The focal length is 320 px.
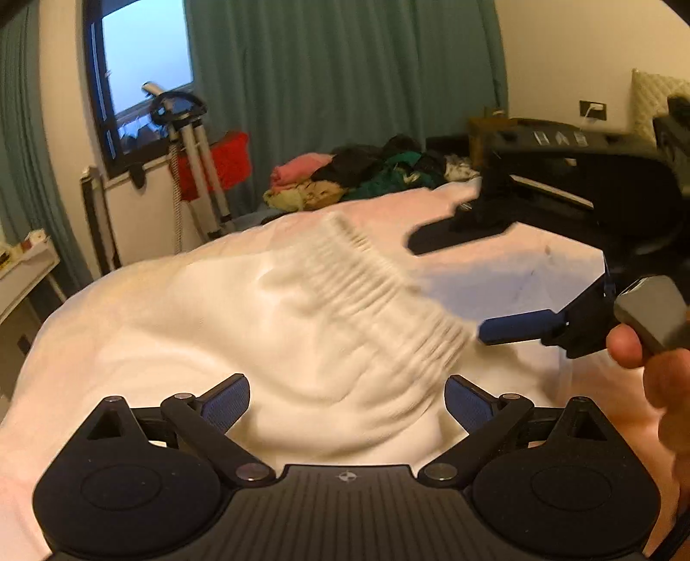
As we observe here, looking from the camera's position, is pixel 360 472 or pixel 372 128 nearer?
pixel 360 472

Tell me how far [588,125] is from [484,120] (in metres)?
0.571

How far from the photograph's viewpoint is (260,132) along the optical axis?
132.7cm

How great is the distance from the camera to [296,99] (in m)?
1.304

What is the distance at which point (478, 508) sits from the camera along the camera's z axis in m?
0.048

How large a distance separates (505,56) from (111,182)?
7.591 feet

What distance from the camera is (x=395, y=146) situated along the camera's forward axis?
126.2cm

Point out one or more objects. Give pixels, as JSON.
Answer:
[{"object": "bed", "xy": [518, 266]}, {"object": "cream sweater", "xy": [267, 329]}]

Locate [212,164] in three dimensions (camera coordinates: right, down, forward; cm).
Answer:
(-49.3, -49.3, 100.9)

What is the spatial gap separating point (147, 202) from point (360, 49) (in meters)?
1.324

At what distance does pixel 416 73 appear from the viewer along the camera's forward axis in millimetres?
1362

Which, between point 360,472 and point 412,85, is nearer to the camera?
point 360,472

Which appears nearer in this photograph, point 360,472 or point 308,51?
point 360,472

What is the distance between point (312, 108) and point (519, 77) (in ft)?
4.033

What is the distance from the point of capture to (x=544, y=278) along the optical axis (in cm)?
31.0

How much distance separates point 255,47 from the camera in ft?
3.592

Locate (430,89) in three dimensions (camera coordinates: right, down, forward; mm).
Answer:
(438, -1164, 1447)

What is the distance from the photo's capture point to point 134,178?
126.3 centimetres
